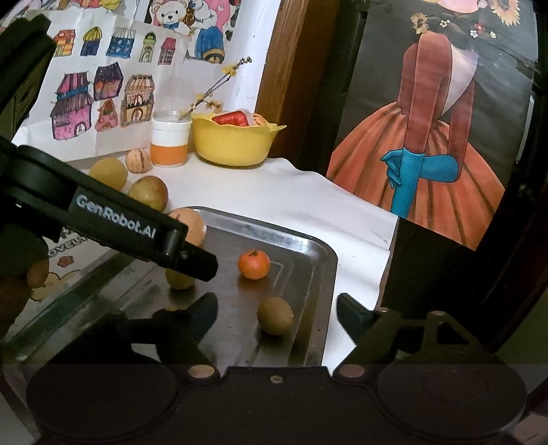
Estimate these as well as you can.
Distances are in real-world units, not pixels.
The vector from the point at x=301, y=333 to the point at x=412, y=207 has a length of 0.708 metres.
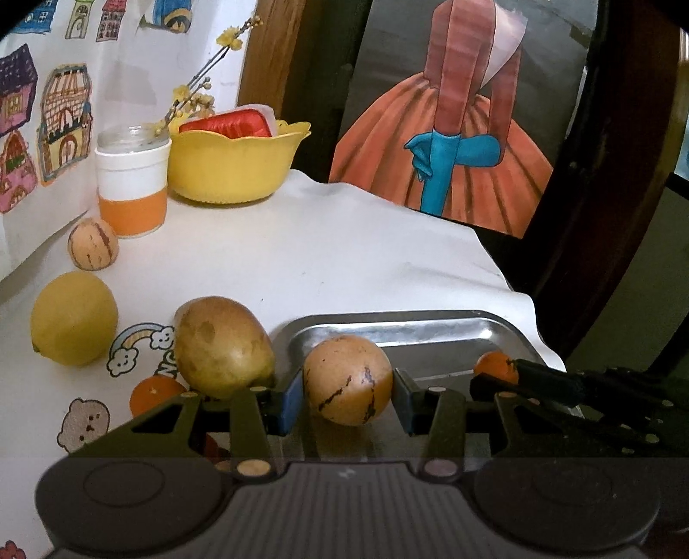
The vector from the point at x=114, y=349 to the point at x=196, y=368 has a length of 0.086 metres.
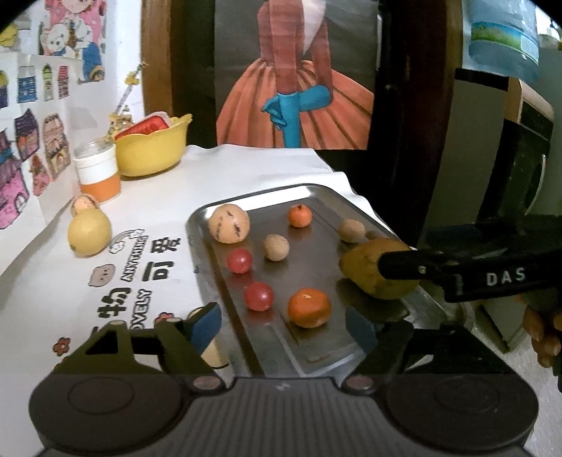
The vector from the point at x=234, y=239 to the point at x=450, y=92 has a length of 0.828 metres.
